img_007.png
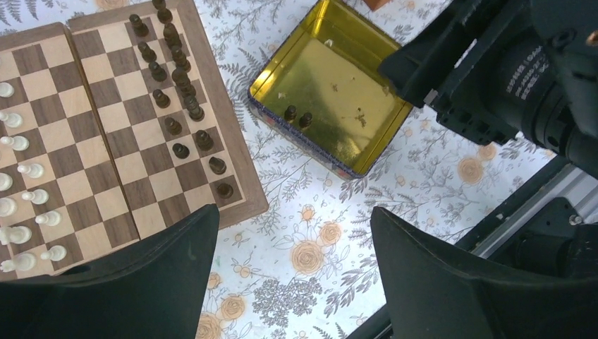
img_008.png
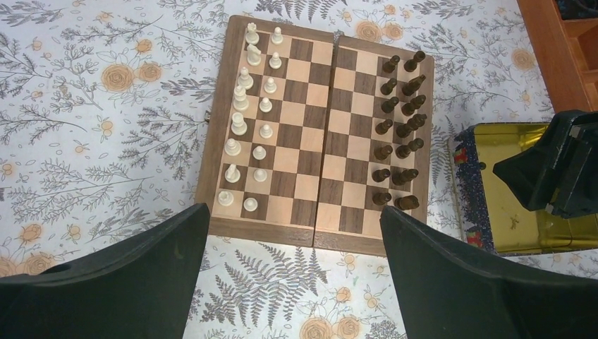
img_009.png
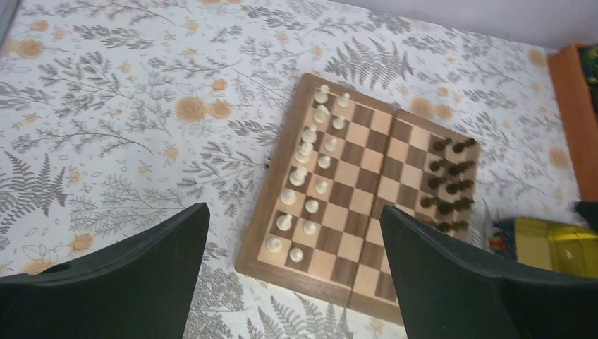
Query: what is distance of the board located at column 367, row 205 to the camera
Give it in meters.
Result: 0.403 m
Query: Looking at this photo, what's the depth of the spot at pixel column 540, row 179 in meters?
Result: 0.502 m
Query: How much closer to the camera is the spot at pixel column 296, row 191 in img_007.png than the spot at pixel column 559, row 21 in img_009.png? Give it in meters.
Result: 0.152 m
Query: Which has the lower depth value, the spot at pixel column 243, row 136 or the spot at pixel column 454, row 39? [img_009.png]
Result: the spot at pixel column 243, row 136
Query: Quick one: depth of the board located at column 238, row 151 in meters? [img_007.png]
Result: 0.358 m
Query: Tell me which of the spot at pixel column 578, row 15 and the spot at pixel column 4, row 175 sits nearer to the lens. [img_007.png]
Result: the spot at pixel column 578, row 15
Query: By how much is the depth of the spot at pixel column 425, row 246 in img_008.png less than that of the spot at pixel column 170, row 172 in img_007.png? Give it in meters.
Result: 0.244 m
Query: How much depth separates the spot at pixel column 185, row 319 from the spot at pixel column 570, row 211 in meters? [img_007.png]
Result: 0.327 m
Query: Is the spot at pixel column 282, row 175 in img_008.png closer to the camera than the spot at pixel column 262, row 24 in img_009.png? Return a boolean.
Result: true
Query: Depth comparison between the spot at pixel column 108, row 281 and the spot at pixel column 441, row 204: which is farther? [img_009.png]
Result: the spot at pixel column 441, row 204
